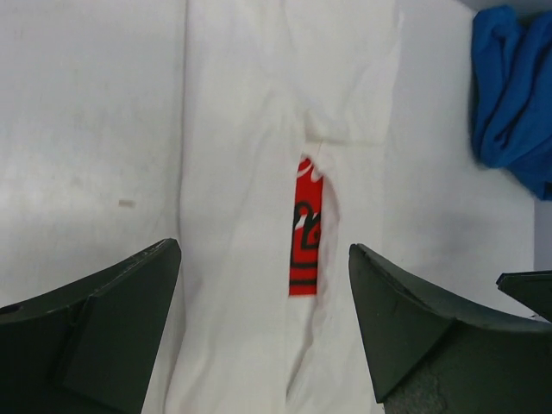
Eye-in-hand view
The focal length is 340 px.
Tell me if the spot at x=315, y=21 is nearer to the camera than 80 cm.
yes
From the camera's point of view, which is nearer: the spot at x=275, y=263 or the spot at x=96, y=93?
the spot at x=96, y=93
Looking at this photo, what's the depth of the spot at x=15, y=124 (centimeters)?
22.6 cm
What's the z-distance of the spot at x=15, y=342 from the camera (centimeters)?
5.7 cm
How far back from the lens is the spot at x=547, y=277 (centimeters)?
28.6 cm
